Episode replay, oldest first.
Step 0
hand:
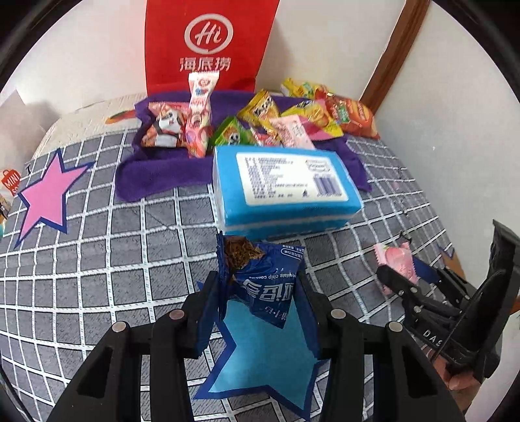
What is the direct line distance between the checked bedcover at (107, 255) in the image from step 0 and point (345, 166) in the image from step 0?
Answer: approx 337 mm
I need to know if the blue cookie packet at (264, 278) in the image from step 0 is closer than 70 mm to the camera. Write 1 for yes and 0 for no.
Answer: 0
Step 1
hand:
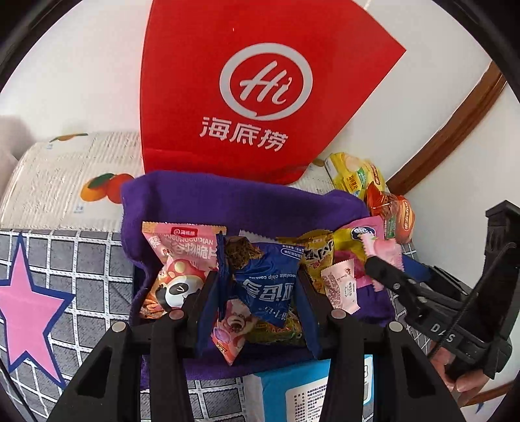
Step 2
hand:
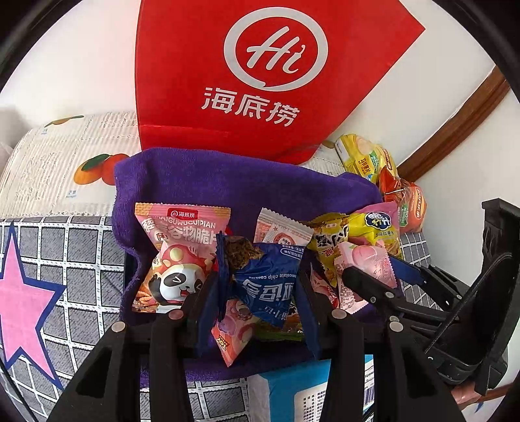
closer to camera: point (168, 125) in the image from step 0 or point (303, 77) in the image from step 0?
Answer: Point (168, 125) in the image from step 0 is the nearer one.
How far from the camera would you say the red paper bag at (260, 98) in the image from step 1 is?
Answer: Looks like 158 mm.
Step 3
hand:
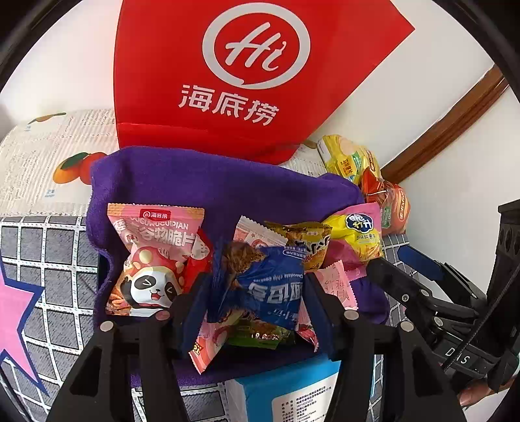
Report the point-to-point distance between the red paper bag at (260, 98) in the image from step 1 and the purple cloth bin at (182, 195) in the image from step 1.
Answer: About 133 mm, straight-line.
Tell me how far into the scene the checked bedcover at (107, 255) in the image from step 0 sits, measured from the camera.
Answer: That's 164 mm.
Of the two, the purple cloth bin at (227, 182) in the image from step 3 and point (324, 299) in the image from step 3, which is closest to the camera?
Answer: The closer one is point (324, 299) in the image from step 3.
